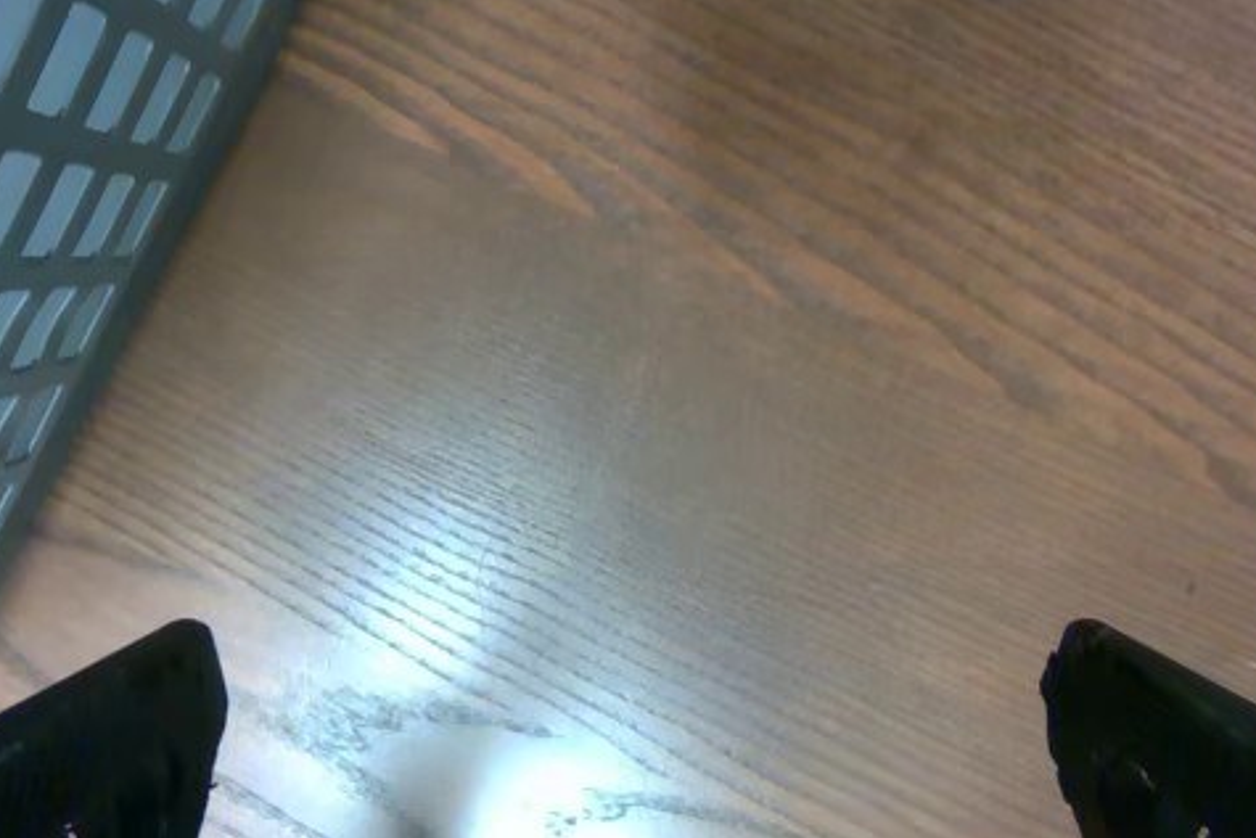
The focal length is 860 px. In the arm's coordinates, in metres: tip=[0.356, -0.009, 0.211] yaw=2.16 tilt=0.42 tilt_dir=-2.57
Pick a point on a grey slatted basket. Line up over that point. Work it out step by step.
Grey slatted basket: at (27, 35)
Where the gripper would land: (615, 441)
Error right in the image ≈ -0.123 m
Error up in the image ≈ 0.098 m
Image right, in the arm's axes = (cos(yaw), sin(yaw)) = (cos(2.16), sin(2.16)) = (-0.556, 0.831)
Image up, in the arm's axes = (-sin(yaw), cos(yaw)) = (-0.831, -0.556)
Move = error right · image right + error up · image up = -0.123 · (-0.556, 0.831) + 0.098 · (-0.831, -0.556) = (-0.013, -0.157) m
New position = tip + move = (0.356, -0.009) + (-0.013, -0.157) = (0.343, -0.166) m
Distance to move = √((-0.013)² + (-0.157)²) = 0.158 m
Lined up before moving (within 0.02 m)? 0.158 ≥ 0.02, so no
